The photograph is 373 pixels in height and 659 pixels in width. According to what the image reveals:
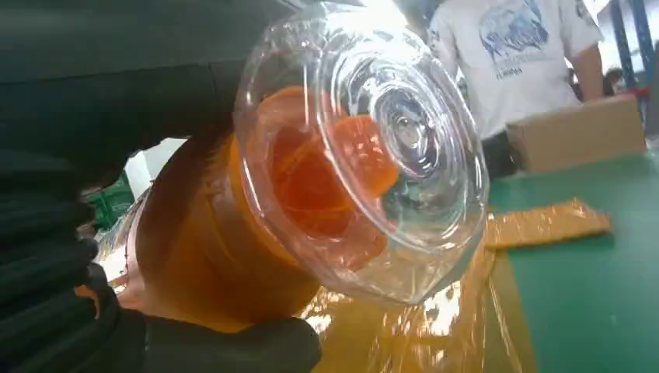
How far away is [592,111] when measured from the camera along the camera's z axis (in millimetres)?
698

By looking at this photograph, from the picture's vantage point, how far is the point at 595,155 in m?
0.70

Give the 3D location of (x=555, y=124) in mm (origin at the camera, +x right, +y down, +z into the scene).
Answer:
(492, -142, 732)

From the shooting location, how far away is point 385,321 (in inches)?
11.52

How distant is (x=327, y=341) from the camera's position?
0.932 feet

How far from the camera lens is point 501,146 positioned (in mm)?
882

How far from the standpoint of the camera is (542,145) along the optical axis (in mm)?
749

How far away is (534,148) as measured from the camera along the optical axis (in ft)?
2.48

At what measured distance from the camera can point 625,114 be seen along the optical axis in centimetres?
67.3

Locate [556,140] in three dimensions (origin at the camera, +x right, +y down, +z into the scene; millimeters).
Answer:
(496, -108, 735)

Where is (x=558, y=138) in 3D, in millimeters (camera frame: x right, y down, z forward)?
(500, -111, 733)

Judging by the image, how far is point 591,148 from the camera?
706 millimetres
